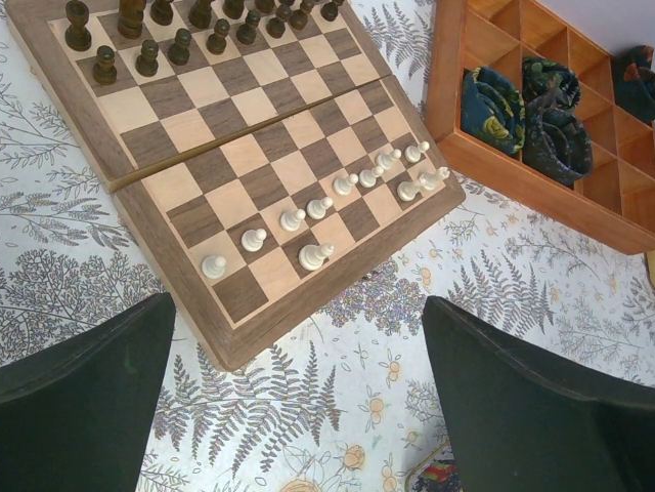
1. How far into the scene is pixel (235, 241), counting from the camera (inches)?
12.4 inches
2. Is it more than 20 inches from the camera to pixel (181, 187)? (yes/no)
no
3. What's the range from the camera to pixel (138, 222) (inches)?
11.2 inches
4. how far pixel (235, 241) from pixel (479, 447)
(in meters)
0.239 meters
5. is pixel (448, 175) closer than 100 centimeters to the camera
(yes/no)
yes
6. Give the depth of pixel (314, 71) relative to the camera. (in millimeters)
392 millimeters
